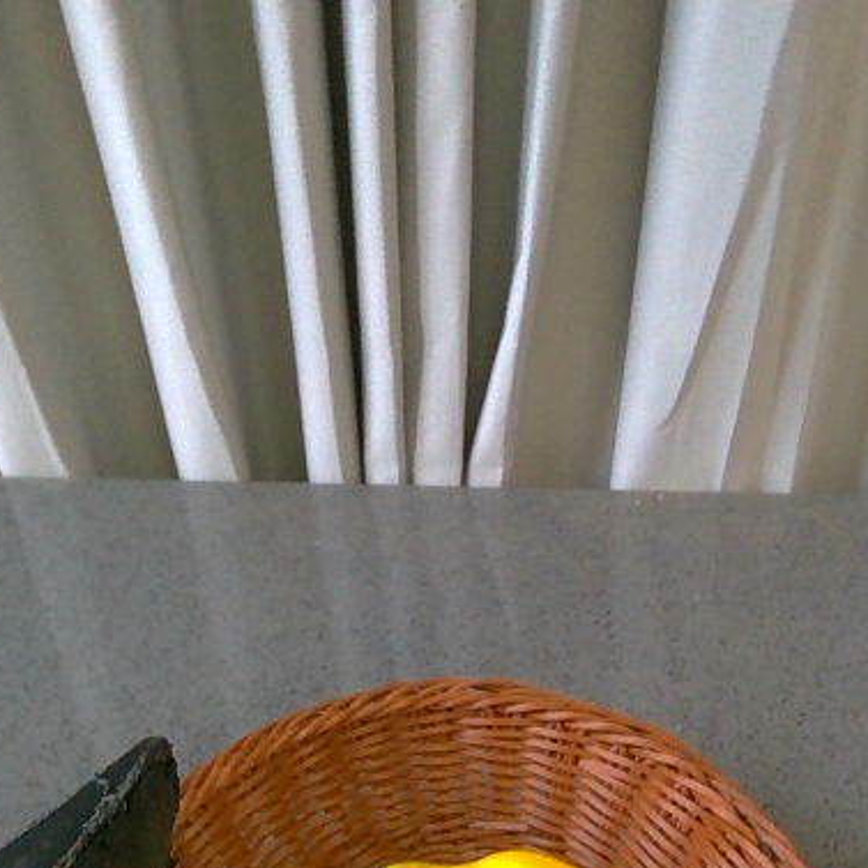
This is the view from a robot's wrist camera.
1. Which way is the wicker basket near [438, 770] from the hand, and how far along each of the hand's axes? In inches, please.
1.0 inches to the left; 7.3 inches down; 7.8 inches forward.
